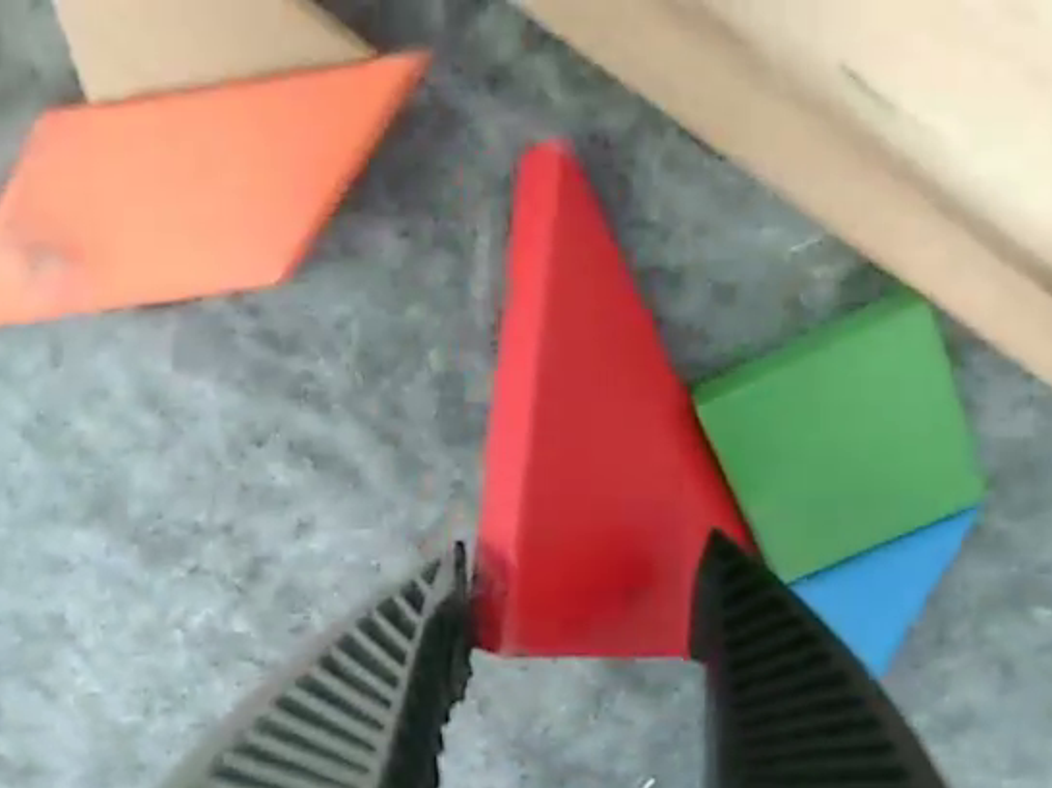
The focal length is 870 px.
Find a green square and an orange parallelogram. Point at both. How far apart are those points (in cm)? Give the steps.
Green square: at (840, 435), depth ≈ 13.3 cm
Orange parallelogram: at (184, 184), depth ≈ 11.3 cm
Difference across the image ≈ 9.7 cm
Depth difference = 13.3 − 11.3 = 2.0 cm
Straight-line distance = √(difference across the image² + depth difference²) = √(9.7² + 2.0²) = 9.9 cm
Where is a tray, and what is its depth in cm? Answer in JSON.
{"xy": [946, 215], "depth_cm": 12.5}
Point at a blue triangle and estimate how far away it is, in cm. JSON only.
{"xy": [888, 590], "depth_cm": 14.6}
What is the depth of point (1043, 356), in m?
0.127
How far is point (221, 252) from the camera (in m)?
0.117
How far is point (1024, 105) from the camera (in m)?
0.119
